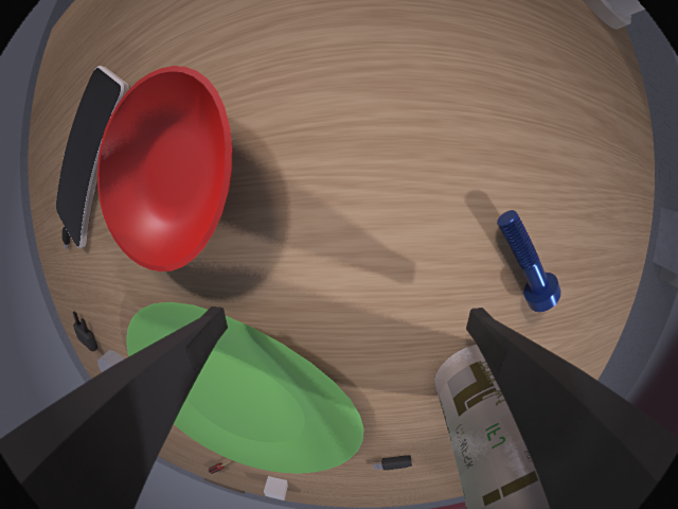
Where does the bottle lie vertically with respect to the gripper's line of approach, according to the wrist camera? In the gripper frame, the vertical correction needed to align with the bottle is 45 mm down.
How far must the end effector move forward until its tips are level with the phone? For the fingertips to be even with the phone, the arm must advance 28 mm.
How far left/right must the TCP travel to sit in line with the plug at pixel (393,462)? Centering the tool tip on the plug at pixel (393,462) calls for a sideways translation of 48 mm to the right.
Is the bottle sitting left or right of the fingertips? The bottle lies to the gripper's right.
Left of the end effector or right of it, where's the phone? To center on the phone, the arm must translate left.
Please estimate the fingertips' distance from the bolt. The distance separating the bolt from the fingertips is 95 mm.
